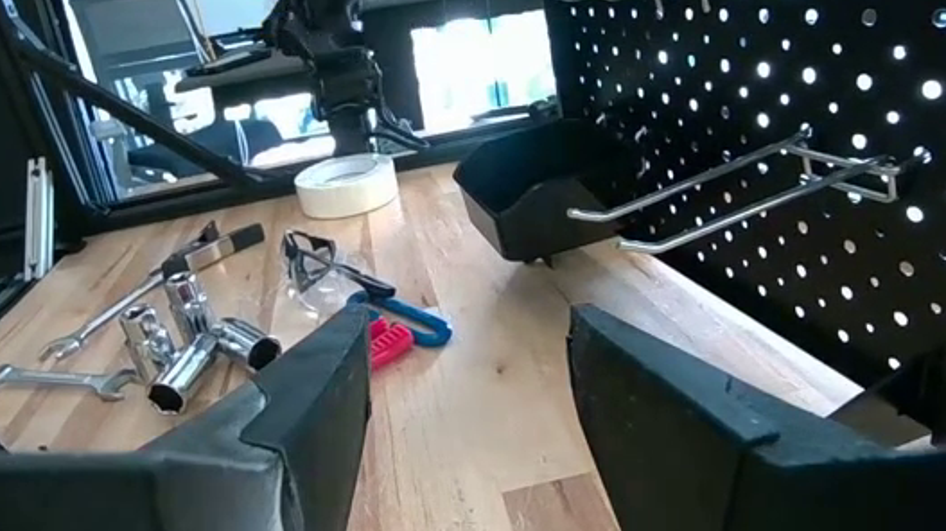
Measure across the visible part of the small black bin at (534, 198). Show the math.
Actual size: about 11.7 cm
Edge pixels: (469, 213), (627, 165)
Apparent size = sqrt((627 - 469)^2 + (213 - 165)^2) = 165 px
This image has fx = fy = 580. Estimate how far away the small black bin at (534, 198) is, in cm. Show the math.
Distance from the camera = focal length * actual size / apparent size = 580 * 11.7 / 165 = 41.1 cm
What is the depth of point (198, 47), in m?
2.73
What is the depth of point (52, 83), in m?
0.68
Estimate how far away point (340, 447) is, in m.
0.08
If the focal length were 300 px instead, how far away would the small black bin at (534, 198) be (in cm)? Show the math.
Distance from the camera = focal length * actual size / apparent size = 300 * 11.7 / 165 = 21.3 cm
